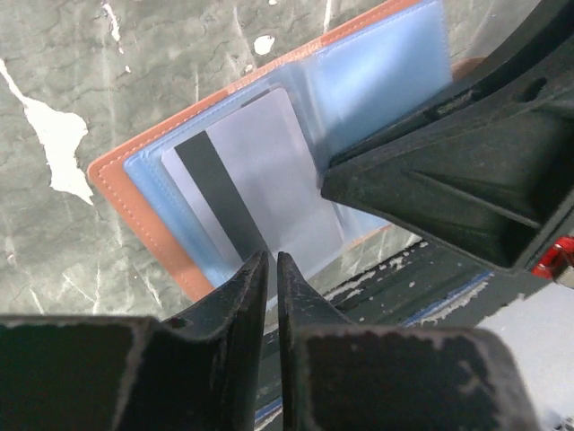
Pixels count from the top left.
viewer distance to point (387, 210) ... 14.5cm
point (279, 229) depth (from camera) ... 16.2cm
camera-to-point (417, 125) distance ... 13.9cm
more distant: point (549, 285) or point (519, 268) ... Point (549, 285)
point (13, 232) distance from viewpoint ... 12.5cm
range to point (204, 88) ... 13.2cm
